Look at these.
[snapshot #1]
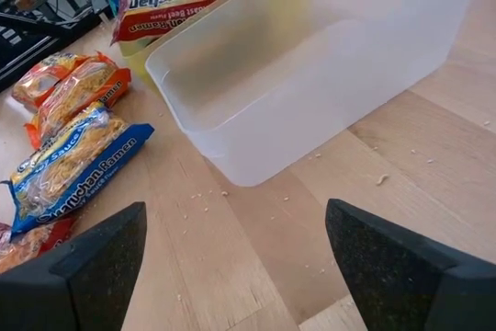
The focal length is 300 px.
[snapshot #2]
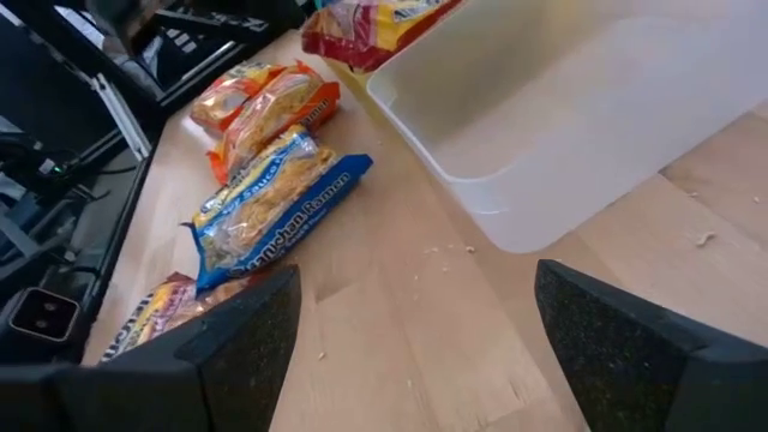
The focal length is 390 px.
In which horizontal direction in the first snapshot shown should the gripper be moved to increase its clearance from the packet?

Right.

